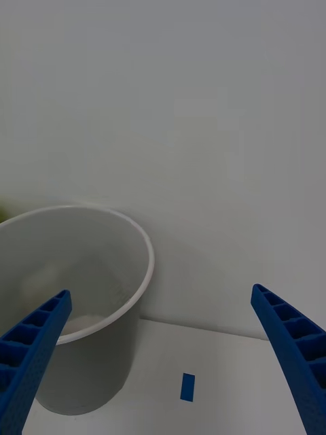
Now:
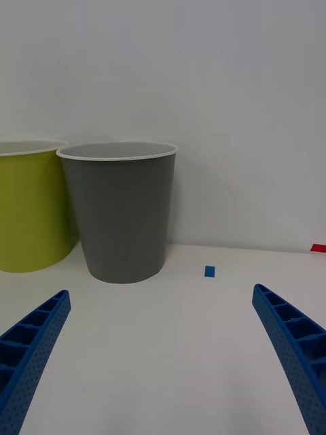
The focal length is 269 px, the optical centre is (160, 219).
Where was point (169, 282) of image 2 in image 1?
[134, 412]
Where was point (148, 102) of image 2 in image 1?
[112, 160]
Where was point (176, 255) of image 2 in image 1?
[148, 345]
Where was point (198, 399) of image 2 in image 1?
out of view
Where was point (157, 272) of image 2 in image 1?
[121, 387]
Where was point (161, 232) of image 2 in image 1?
[124, 357]
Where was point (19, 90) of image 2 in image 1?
out of view
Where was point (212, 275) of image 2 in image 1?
[191, 397]
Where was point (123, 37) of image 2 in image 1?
[66, 54]
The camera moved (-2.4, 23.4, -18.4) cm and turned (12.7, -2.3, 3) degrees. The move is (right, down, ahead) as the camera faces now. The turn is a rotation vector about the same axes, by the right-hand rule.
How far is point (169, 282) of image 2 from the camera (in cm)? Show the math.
Match in image 1: (134, 412)
Lens distortion: small
Without the rotation = (134, 412) rotated by (-12.7, 2.3, -3) degrees = (154, 522)
Disparity in y = 522 - 282 = 240 px
Pixels from centre = 522 - 219 = 303 px
Depth = (focal length * move down - pixels from centre * move ahead) / disparity = (269 * 23.4 - 303 * (-18.4)) / 240 = (6294.6 - (-5575.2)) / 240 = 11869.8 / 240 = 49.5 cm
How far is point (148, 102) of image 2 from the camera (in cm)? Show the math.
Match in image 1: (112, 160)
Lens distortion: small
Without the rotation = (112, 160) rotated by (-12.7, 2.3, -3) degrees = (123, 223)
Disparity in y = 223 - 102 = 121 px
Pixels from centre = 223 - 219 = 4 px
Depth = (focal length * move down - pixels from centre * move ahead) / disparity = (269 * 23.4 - 4 * (-18.4)) / 121 = (6294.6 - (-73.6)) / 121 = 6368.2 / 121 = 52.6 cm
